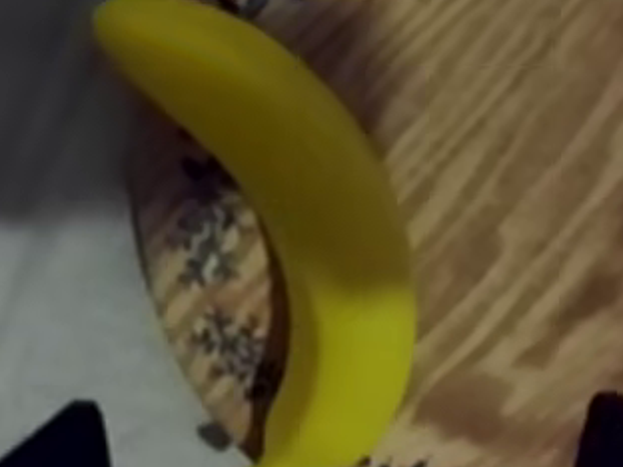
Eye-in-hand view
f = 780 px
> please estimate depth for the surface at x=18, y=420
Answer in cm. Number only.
24.8
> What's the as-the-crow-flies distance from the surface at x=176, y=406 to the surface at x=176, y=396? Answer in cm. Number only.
0.4
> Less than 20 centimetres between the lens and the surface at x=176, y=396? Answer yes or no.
no
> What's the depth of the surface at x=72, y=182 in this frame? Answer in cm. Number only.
21.8
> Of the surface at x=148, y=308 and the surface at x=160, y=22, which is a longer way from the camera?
surface at x=148, y=308
